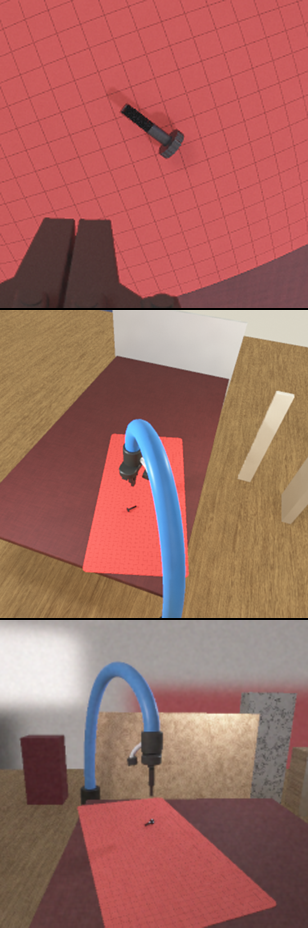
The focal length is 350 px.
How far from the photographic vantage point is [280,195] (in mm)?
249

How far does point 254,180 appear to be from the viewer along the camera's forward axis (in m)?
0.243

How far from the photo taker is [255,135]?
0.232 meters

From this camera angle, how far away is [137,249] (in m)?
0.250

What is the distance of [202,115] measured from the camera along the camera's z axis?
224mm

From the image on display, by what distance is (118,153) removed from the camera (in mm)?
226

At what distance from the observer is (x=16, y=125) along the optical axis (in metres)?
0.213

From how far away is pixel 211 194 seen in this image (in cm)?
24.2
